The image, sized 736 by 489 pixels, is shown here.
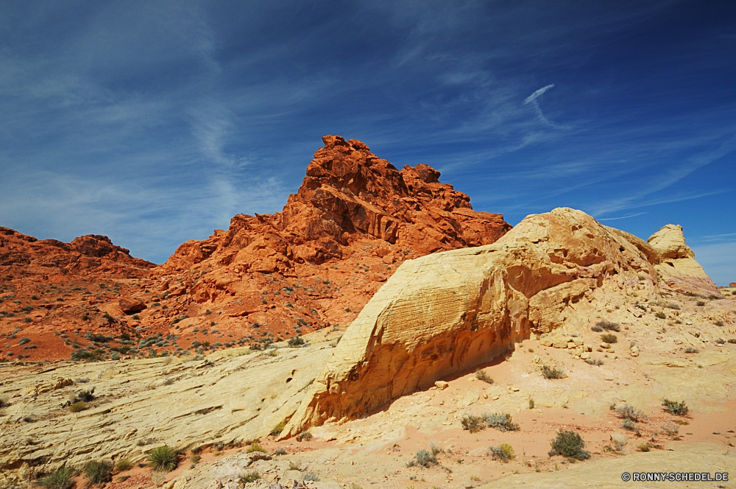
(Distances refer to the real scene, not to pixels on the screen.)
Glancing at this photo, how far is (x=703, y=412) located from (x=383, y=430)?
23.8 ft

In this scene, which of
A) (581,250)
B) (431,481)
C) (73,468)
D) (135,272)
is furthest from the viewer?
(135,272)

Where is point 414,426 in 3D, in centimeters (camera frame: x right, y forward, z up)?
(111, 871, -432)

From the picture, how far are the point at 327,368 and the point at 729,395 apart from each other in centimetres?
960

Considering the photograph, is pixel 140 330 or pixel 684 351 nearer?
pixel 684 351

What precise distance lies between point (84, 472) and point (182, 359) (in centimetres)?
818

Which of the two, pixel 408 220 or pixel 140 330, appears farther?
pixel 408 220

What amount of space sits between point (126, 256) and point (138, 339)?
147 ft

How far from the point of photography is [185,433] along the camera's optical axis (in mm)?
9891

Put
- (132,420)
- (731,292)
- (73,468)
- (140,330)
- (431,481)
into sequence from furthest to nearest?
1. (140,330)
2. (731,292)
3. (132,420)
4. (73,468)
5. (431,481)

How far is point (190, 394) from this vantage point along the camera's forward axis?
12000mm

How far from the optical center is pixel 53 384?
1291cm

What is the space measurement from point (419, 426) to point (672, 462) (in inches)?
184

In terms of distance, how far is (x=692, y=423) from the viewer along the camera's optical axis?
26.0 feet

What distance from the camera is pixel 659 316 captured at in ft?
40.5

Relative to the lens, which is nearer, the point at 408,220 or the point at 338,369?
the point at 338,369

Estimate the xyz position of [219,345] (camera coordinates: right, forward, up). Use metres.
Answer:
(-10.58, 26.19, -7.22)

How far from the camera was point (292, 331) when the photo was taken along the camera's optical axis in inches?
1157

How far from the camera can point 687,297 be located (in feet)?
47.0

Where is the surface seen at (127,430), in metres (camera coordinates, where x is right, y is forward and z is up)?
(-6.60, 10.09, -5.11)

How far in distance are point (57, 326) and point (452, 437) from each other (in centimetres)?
3252

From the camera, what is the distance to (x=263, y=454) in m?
8.16

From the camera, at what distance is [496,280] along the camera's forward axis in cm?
1155
